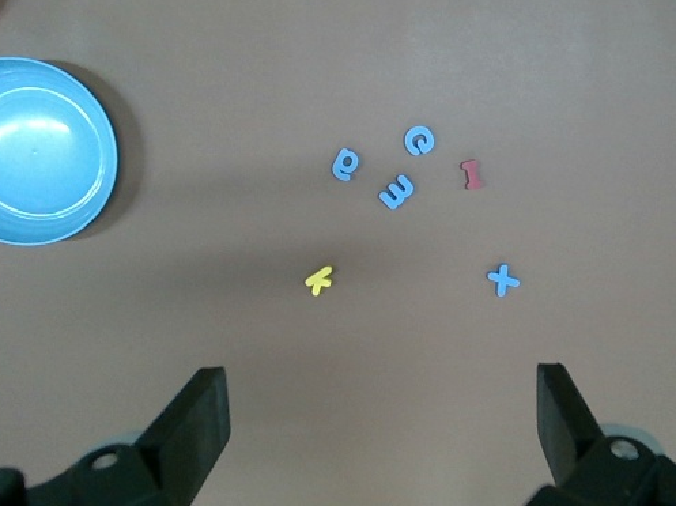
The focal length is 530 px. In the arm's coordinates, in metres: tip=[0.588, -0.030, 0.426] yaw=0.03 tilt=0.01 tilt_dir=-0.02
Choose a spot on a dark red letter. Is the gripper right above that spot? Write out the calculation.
Dark red letter: pixel (474, 176)
Spot straight below the gripper: (399, 191)
Error right in the picture: about 0.083 m
Error up in the picture: about 0.016 m
Picture right, in the arm's axes = (cos(yaw), sin(yaw)) = (cos(0.03), sin(0.03)) = (1.000, 0.030)
Picture up, in the arm's axes = (-sin(yaw), cos(yaw)) = (-0.030, 1.000)
Move = error right * picture right + error up * picture up = 0.083 * (1.000, 0.030) + 0.016 * (-0.030, 1.000) = (0.083, 0.018) m
New position = tip + move = (0.588, -0.030) + (0.083, 0.018) = (0.671, -0.012) m
Length of the move = sqrt(0.083^2 + 0.018^2) = 0.085 m
Lined up (within 0.02 m)? 0.085 >= 0.02, so no
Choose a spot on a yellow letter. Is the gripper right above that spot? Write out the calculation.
Yellow letter: pixel (318, 282)
Spot straight below the gripper: (399, 191)
Error right in the picture: about -0.092 m
Error up in the picture: about -0.099 m
Picture right, in the arm's axes = (cos(yaw), sin(yaw)) = (cos(0.03), sin(0.03)) = (1.000, 0.030)
Picture up, in the arm's axes = (-sin(yaw), cos(yaw)) = (-0.030, 1.000)
Move = error right * picture right + error up * picture up = -0.092 * (1.000, 0.030) + (-0.099) * (-0.030, 1.000) = (-0.089, -0.102) m
New position = tip + move = (0.588, -0.030) + (-0.089, -0.102) = (0.499, -0.132) m
Length of the move = sqrt((-0.089)^2 + (-0.102)^2) = 0.135 m
Lined up (within 0.02 m)? 0.135 >= 0.02, so no
